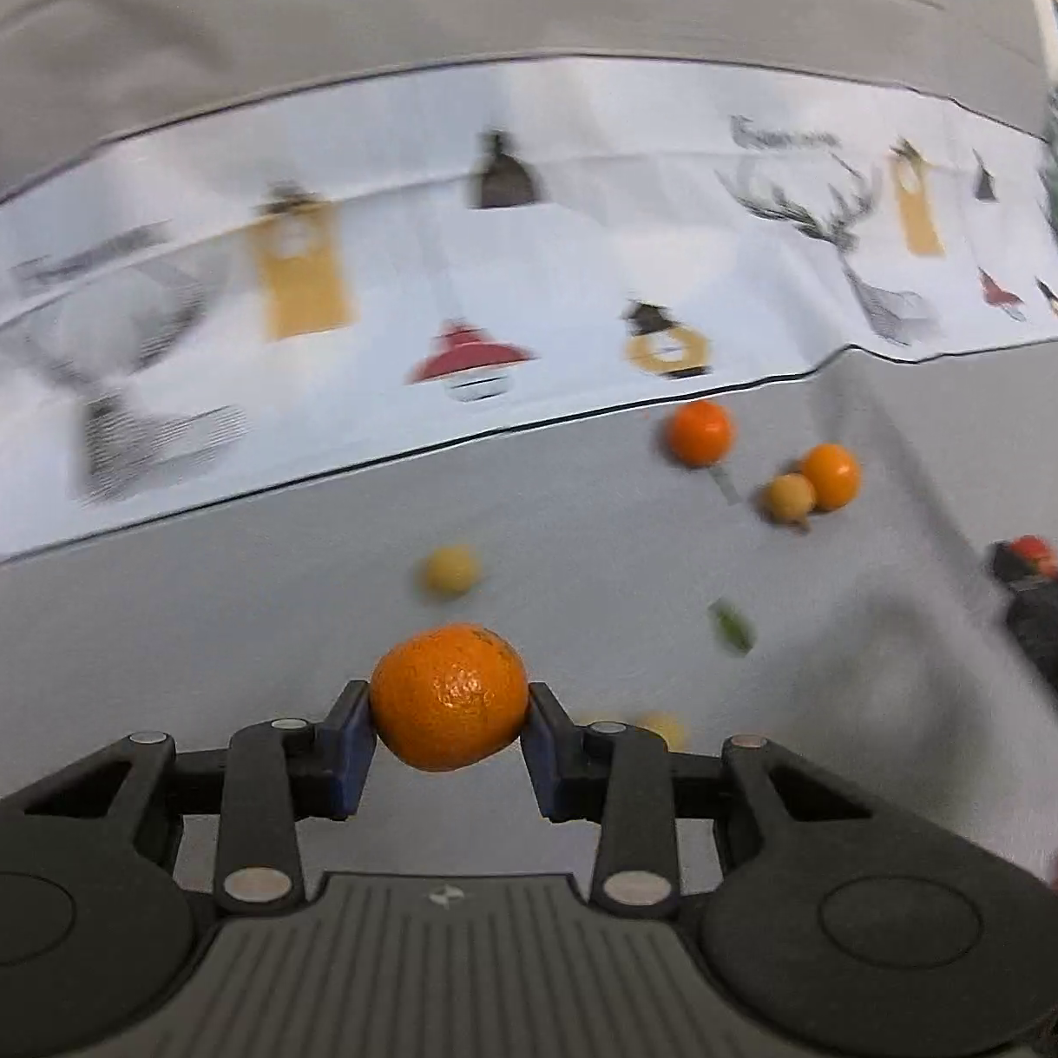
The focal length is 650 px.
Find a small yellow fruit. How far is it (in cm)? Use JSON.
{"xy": [450, 570], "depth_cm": 31.9}
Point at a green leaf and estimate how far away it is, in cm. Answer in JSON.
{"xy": [732, 627], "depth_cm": 30.6}
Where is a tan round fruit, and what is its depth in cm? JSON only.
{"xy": [788, 497], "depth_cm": 33.5}
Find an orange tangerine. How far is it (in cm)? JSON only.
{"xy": [450, 695], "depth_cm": 12.3}
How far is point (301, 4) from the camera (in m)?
0.315
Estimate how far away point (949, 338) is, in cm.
43.8
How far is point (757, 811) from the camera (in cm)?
7.2
